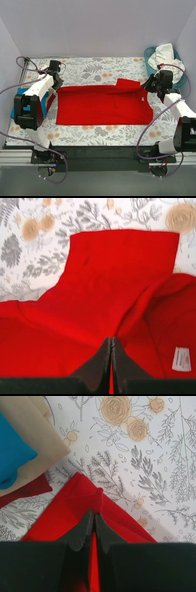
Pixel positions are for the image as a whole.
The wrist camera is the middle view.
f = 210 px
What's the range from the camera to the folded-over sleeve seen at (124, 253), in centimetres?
Its depth is about 28.8cm.

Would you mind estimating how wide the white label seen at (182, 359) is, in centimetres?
Approximately 1.8cm.

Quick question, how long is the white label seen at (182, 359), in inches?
Around 1.0in, longest side.

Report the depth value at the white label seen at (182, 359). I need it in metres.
Its depth is about 0.240m.

